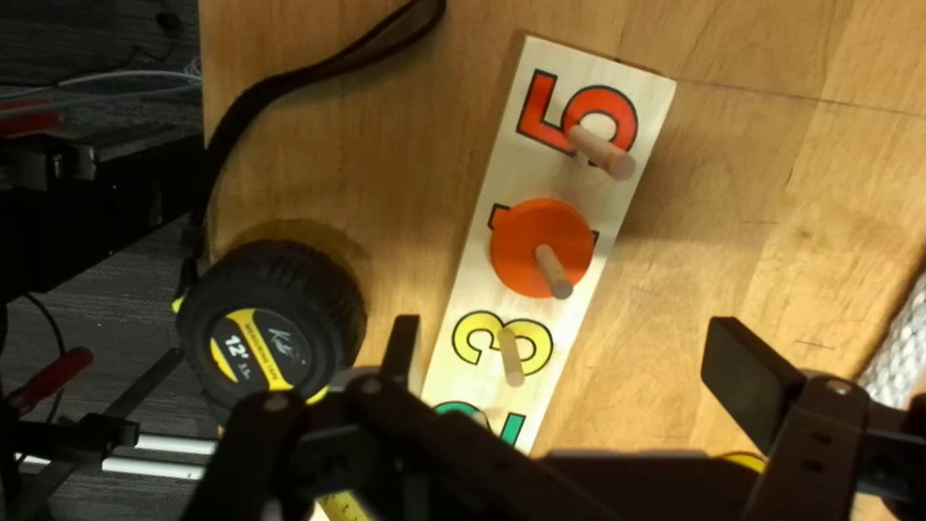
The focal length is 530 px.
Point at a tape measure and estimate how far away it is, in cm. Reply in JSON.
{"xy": [275, 322], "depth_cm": 18.4}
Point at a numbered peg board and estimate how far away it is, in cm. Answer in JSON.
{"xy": [557, 184], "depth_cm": 20.0}
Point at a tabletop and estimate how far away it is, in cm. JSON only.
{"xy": [723, 239], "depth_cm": 21.3}
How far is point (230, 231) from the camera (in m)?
0.21
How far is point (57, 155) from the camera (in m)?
0.33
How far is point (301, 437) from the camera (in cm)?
10.4
